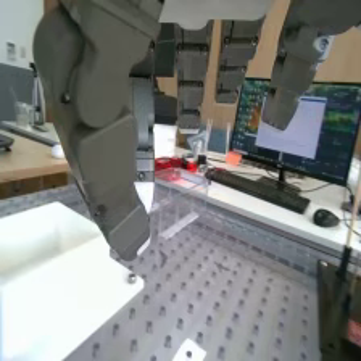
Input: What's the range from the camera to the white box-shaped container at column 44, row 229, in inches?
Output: 11.4 inches.
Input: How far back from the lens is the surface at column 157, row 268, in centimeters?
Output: 32.5 centimeters.
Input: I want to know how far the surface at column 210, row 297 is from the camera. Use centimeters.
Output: 28.9 centimeters.
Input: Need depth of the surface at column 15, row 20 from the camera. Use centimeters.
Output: 343.5 centimeters.
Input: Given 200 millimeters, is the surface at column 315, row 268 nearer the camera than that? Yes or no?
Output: No.
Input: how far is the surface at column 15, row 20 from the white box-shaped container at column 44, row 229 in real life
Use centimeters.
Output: 442.1 centimeters.
